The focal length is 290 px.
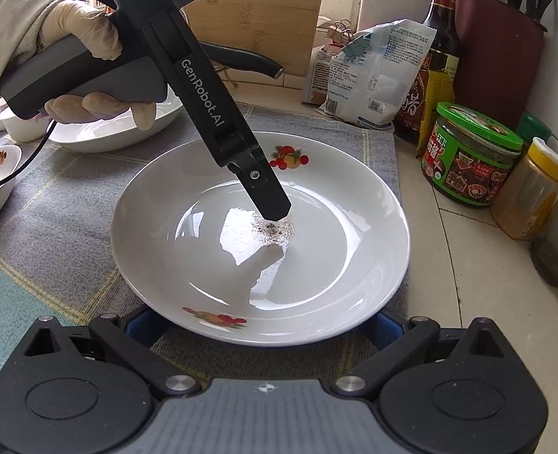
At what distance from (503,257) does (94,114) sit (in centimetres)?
33.7

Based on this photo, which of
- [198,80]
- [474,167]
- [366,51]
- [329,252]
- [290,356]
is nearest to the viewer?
[198,80]

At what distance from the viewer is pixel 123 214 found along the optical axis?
14.4cm

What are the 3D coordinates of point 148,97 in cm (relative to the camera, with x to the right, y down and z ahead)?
(-8.1, -8.2, 15.5)

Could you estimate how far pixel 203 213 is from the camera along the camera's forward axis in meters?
0.181

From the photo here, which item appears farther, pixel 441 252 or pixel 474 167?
pixel 474 167

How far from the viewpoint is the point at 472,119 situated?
0.721ft

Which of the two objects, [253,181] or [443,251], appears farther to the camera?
[443,251]

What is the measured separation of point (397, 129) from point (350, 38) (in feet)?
0.472

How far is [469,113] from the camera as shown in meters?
0.241

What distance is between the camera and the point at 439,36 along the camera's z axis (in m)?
0.238

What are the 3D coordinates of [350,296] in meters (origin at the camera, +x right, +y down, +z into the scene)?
(0.035, 0.033, 0.134)

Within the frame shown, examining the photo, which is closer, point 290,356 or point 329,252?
point 290,356

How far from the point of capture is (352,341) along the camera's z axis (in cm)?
14.0

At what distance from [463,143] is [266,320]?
22.9cm

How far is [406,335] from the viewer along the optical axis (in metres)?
0.077

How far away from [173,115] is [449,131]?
10.84 inches

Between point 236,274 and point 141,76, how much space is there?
0.438 ft

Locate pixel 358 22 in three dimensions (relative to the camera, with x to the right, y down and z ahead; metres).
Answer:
(0.126, -0.316, 0.352)

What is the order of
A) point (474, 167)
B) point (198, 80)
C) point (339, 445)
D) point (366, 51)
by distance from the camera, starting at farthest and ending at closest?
point (366, 51) → point (474, 167) → point (198, 80) → point (339, 445)

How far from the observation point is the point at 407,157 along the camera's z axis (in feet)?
0.997

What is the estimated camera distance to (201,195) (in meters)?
0.192

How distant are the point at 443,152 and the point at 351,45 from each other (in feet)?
0.550
